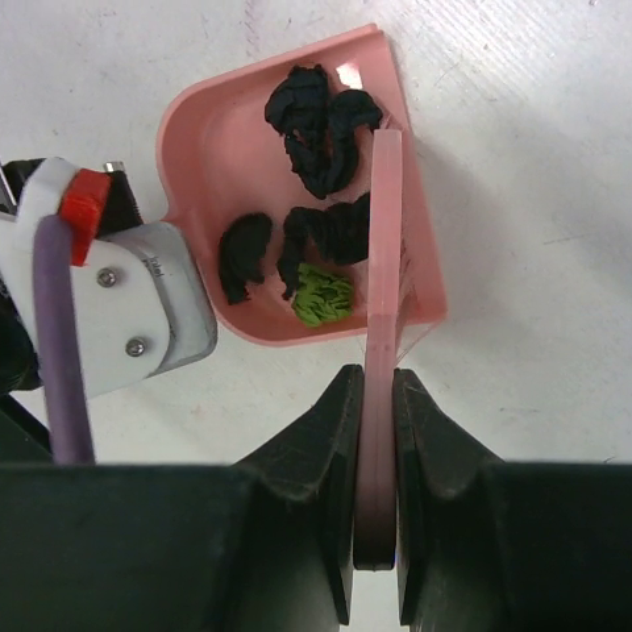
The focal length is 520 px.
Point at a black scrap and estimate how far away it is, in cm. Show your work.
Pixel: (242, 244)
Opposite edges: (235, 304), (249, 215)
Apparent size = sqrt((249 - 235)^2 + (304 - 215)^2) = 90 px
True size: about 5.1 cm
Depth = focal length * true size / apparent size = 520 * 5.1 / 90 = 29.5 cm
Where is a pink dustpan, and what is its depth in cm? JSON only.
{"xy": [223, 163], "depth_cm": 28.3}
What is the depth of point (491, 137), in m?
0.245
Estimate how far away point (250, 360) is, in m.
0.330
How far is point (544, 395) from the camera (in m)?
0.287
